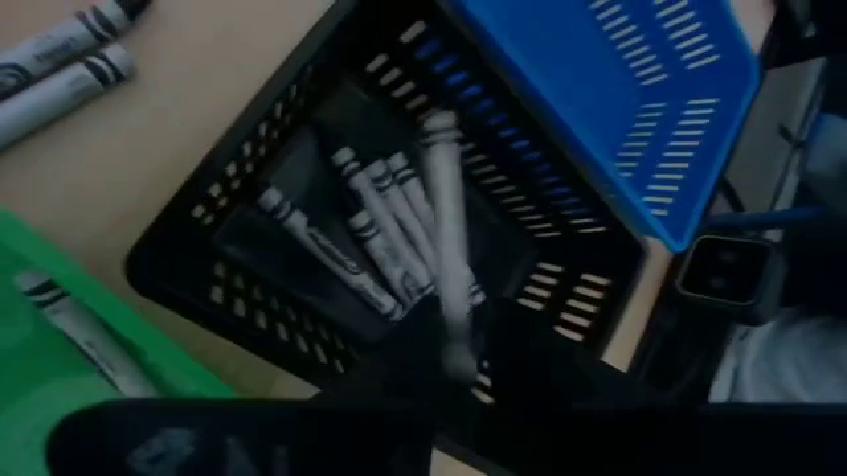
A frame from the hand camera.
Vertical direction of the silvery crayon at pixel x=89, y=31 from the green tray at pixel x=50, y=382 in the frame: up
The move from the silvery crayon at pixel x=89, y=31 to the silvery-grey crayon at pixel x=40, y=105 in camera left/right, up/down and forward/back is 1.0 centimetres left, 2.3 centimetres down and 0.5 centimetres back.
To line up with the gripper, the green tray at pixel x=50, y=382 must be moved to the right in this image.
